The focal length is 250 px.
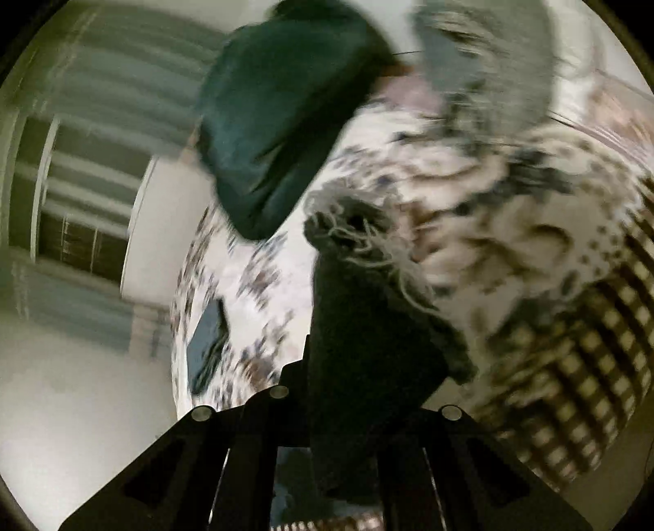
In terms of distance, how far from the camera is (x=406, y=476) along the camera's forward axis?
0.048 metres

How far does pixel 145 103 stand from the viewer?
0.969 m

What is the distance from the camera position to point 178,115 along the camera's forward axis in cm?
112.6

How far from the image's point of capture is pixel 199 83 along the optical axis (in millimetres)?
1042

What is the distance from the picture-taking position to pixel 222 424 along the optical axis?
0.070 metres

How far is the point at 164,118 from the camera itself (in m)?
1.094

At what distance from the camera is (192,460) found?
4.7cm

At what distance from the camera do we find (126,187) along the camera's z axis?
1285 mm

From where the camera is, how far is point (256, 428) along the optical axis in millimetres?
64
